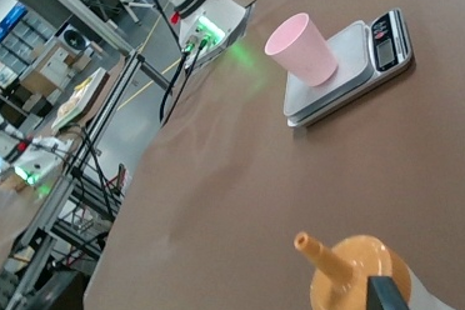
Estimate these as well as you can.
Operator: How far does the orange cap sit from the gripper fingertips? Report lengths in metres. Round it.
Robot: 0.10 meters
